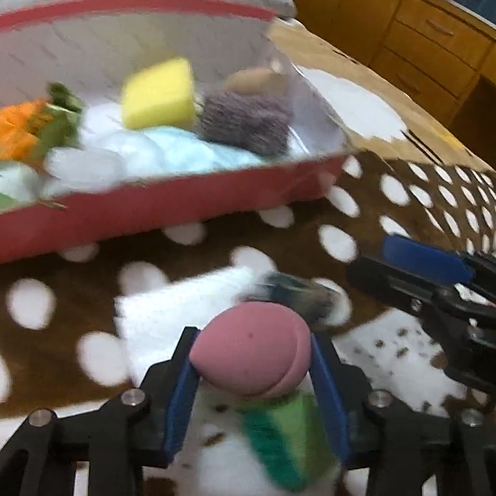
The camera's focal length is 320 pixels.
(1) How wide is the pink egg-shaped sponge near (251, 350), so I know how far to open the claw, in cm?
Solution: ~3.8 centimeters.
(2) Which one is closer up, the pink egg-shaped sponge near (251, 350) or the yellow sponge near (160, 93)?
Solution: The pink egg-shaped sponge.
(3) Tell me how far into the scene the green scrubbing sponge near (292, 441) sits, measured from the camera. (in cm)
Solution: ~10.9 centimeters.
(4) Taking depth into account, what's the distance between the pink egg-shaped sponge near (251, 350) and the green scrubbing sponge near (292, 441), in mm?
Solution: ~46 millimeters.
